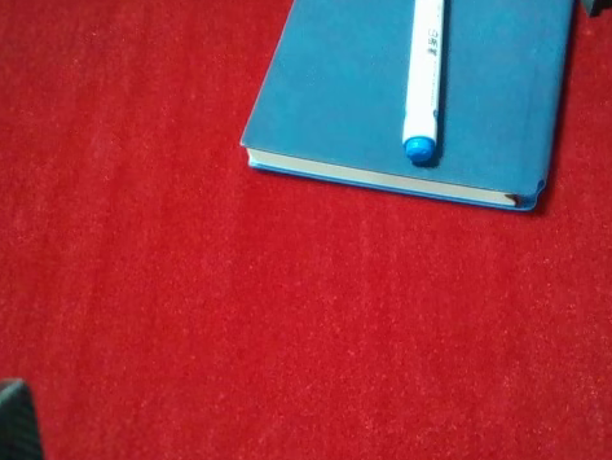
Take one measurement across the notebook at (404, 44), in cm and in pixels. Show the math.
Real size: about 15.4 cm
Edges: (283, 27), (562, 67)
Apparent size = sqrt((562 - 283)^2 + (67 - 27)^2) = 282 px
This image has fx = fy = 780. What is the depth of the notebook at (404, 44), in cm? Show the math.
Distance = focal length * real size / apparent size = 780 * 15.4 / 282 = 42.6 cm
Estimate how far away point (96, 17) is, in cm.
49.3
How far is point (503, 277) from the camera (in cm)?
37.6
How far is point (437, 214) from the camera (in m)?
0.397
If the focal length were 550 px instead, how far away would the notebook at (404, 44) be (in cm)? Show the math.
Distance = focal length * real size / apparent size = 550 * 15.4 / 282 = 30.0 cm
